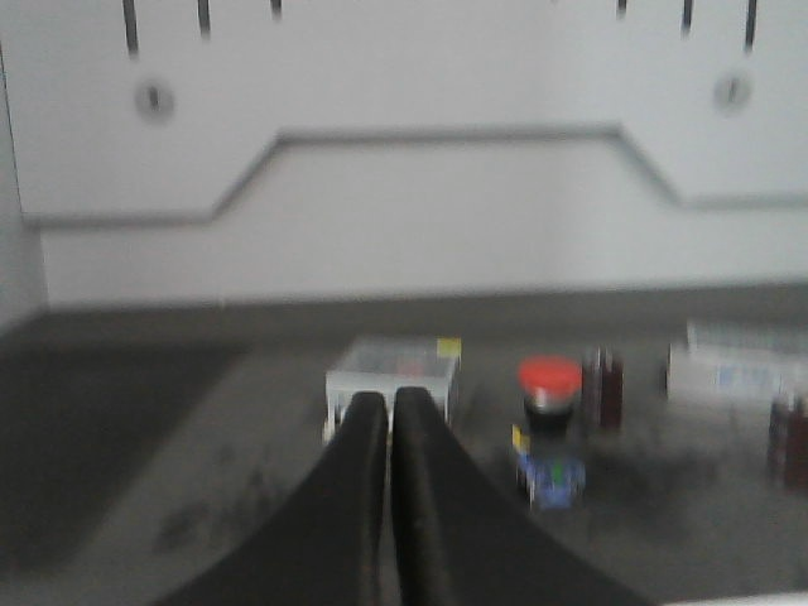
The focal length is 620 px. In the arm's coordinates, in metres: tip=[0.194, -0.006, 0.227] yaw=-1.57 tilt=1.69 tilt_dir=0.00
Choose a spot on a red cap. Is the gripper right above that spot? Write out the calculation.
Red cap: at (551, 373)
Spot straight below the gripper: below the image
Offset right in the image: about 0.103 m
Offset up in the image: about 0.245 m
Image right, in the arm's axes = (cos(yaw), sin(yaw)) = (cos(-1.57), sin(-1.57)) = (0.001, -1.000)
Image up, in the arm's axes = (-sin(yaw), cos(yaw)) = (1.000, 0.001)
Move = offset right * image right + offset up * image up = 0.103 * (0.001, -1.000) + 0.245 * (1.000, 0.001) = (0.245, -0.103) m
Target = tip + move = (0.194, -0.006) + (0.245, -0.103) = (0.439, -0.109) m
Length of the move = sqrt(0.245^2 + (-0.103)^2) = 0.266 m
Lined up (within 0.02 m)? 0.266 >= 0.02, so no
